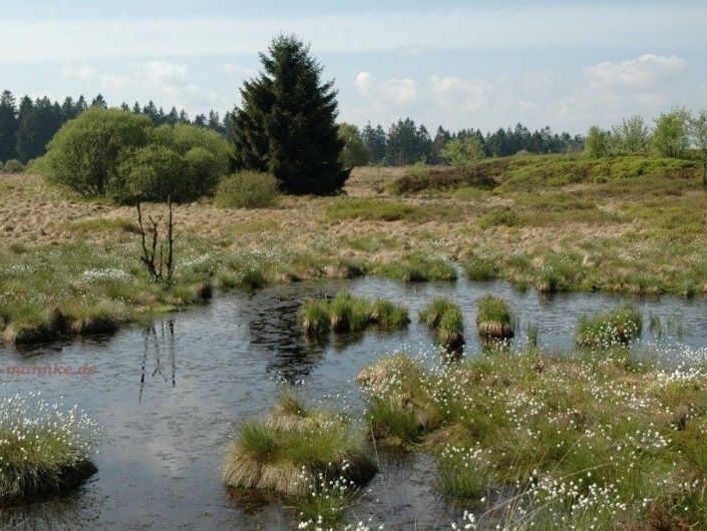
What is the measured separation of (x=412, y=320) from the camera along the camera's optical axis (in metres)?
21.3

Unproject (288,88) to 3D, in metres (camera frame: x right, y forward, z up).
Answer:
(-5.04, 59.25, 13.76)

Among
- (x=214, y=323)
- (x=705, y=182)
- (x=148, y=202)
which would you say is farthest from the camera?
(x=705, y=182)

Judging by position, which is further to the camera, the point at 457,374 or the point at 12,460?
the point at 457,374

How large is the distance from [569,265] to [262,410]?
18236 mm

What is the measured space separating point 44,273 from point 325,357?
12.4 m

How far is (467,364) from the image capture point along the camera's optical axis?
1489 centimetres

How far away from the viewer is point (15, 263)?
27.2m

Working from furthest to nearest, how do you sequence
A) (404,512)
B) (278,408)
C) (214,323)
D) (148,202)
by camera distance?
(148,202)
(214,323)
(278,408)
(404,512)

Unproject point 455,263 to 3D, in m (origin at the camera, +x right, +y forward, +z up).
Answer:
(4.33, 32.63, 0.11)

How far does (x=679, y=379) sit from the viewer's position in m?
13.2

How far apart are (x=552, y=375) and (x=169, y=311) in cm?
1258

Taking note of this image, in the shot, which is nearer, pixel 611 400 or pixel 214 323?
pixel 611 400

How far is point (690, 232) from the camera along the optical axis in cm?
3758

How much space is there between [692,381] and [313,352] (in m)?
8.22

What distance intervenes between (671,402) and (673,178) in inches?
2615

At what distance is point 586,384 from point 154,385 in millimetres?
8196

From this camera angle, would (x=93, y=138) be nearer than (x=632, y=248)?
No

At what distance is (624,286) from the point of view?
2608 cm

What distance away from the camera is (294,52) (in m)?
59.4

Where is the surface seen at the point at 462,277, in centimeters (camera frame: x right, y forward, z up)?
(415, 2927, -48)

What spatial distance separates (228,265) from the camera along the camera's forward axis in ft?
96.1

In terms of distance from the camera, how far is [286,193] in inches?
2305
